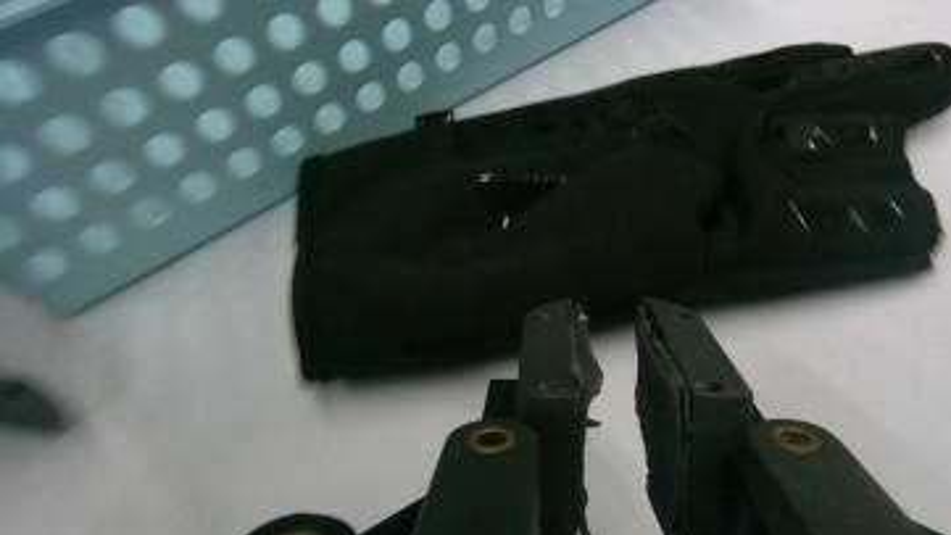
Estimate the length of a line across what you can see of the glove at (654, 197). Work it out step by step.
Physical span ≈ 18.3 cm
Edge pixels: (295, 270), (902, 148)
Span in the image = √((902 − 295)² + (270 − 148)²) = 619 px
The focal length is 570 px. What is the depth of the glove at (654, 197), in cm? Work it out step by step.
Depth = focal length × physical span / span in the image = 570 × 18.3 / 619 = 16.9 cm
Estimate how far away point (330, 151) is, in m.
0.193
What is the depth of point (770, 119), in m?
0.178
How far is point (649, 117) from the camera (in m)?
0.183
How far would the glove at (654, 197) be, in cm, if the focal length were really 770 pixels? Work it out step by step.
Depth = focal length × physical span / span in the image = 770 × 18.3 / 619 = 22.8 cm
